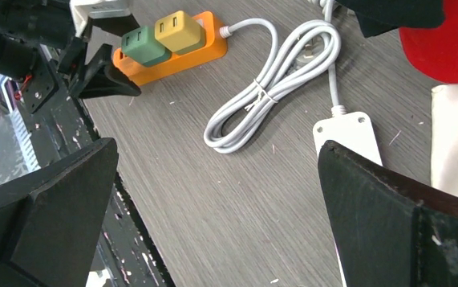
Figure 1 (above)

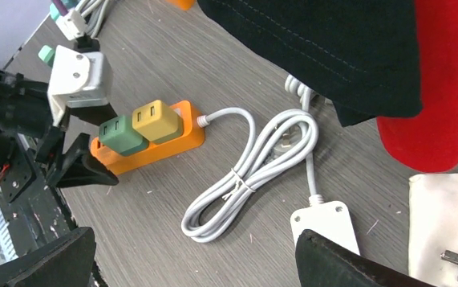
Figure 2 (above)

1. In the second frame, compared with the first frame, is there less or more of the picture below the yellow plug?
Less
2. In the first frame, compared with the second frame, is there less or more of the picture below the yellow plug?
More
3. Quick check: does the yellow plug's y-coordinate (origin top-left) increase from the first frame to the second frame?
Yes
